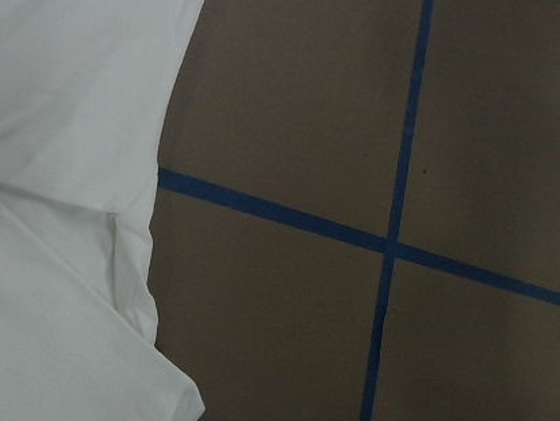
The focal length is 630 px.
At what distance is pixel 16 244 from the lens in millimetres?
254

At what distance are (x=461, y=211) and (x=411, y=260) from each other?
62 millimetres

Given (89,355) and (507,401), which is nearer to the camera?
(89,355)

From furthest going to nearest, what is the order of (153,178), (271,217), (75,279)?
(271,217) > (153,178) > (75,279)

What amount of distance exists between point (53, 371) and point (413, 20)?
1.027 feet

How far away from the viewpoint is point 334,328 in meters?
0.372

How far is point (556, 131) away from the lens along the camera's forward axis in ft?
1.732

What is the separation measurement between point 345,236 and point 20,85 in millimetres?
202

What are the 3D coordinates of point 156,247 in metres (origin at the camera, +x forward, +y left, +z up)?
(0.304, 0.060, -0.018)

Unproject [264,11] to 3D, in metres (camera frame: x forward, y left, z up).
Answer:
(0.348, 0.009, 0.111)

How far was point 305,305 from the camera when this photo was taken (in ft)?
1.174

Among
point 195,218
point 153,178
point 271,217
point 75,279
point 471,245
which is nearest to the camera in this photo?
point 75,279

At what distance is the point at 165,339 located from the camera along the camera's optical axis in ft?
1.004

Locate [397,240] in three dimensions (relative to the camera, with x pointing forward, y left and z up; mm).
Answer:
(406, -75, -19)

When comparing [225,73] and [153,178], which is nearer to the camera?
[153,178]

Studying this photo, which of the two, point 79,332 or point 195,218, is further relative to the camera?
point 195,218

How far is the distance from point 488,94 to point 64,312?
34.7 centimetres

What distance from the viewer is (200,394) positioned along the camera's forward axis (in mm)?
316

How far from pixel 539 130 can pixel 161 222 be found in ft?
1.125

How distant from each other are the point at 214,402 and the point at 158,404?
0.138ft

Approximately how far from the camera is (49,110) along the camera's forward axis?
10.55 inches

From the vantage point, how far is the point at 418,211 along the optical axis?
420 mm

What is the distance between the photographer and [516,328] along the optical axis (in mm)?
481
